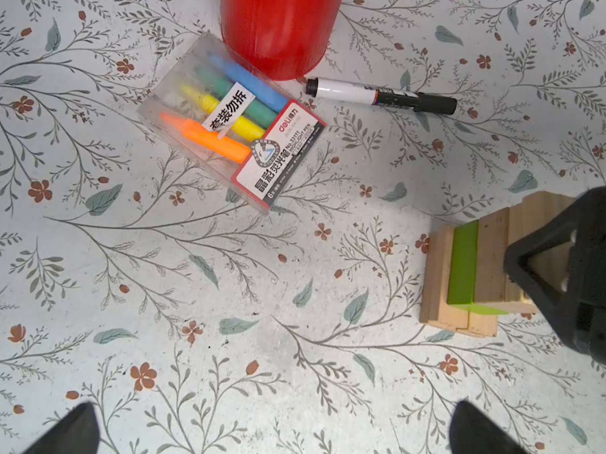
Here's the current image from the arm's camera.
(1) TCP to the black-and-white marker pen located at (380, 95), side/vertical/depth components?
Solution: You'd move 10.4 cm right, 3.6 cm up and 28.4 cm forward.
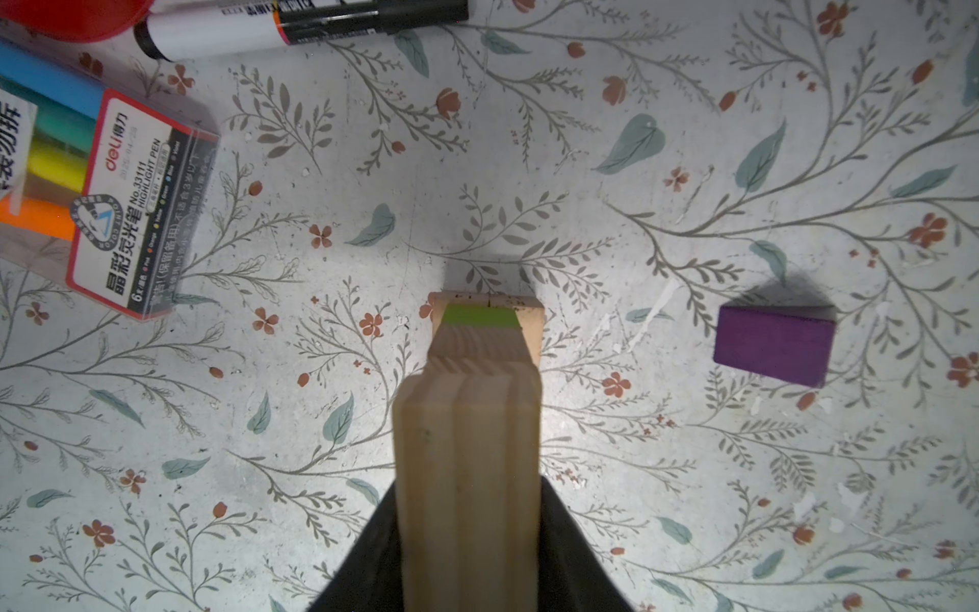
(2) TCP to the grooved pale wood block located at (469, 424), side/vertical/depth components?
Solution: You'd move 0.0 cm right, 3.8 cm up and 1.3 cm back.
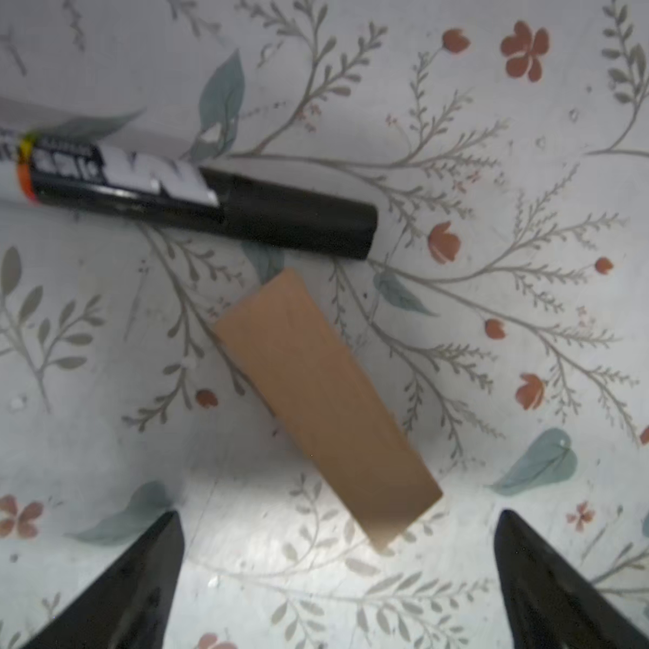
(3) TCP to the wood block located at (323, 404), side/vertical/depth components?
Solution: You'd move 0.3 cm left, 2.6 cm up and 1.7 cm forward.
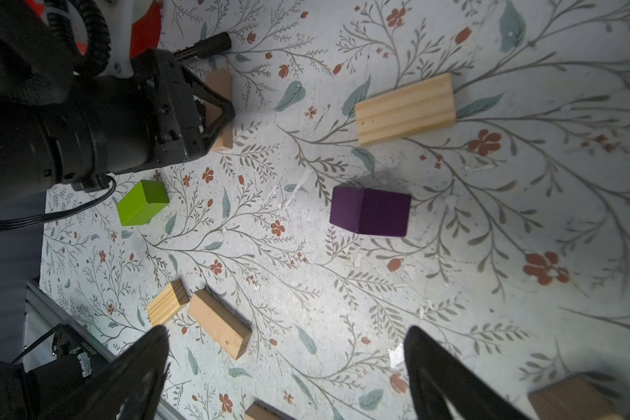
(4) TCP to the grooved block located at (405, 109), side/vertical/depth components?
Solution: You'd move 8.2 cm right, 6.9 cm up and 10.7 cm forward.
